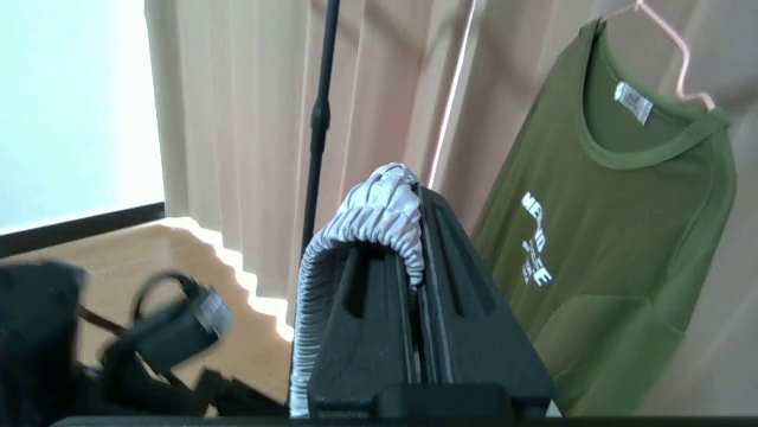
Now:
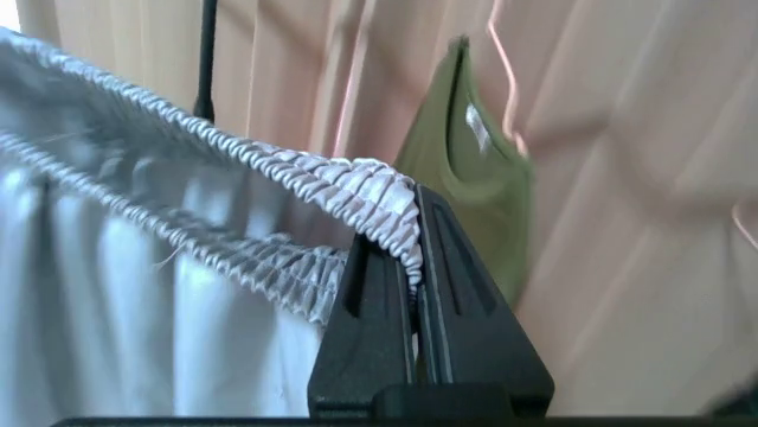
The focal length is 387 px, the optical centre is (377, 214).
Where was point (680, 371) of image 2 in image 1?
out of view
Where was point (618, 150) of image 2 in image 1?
out of view
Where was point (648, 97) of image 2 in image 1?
out of view
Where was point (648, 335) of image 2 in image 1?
out of view
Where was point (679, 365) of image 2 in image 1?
out of view
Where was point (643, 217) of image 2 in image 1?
out of view
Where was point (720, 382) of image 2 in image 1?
out of view
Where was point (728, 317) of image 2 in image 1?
out of view
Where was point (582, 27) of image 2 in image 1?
out of view
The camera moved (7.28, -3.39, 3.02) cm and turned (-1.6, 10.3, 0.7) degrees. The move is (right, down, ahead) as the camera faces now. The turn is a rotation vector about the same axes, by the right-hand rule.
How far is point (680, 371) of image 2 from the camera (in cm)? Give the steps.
Match in image 1: out of view, so can't triangulate
Depth by eye ≈ 52.4 cm
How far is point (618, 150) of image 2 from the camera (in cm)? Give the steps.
Match in image 1: out of view, so can't triangulate
Depth by eye ≈ 45.8 cm
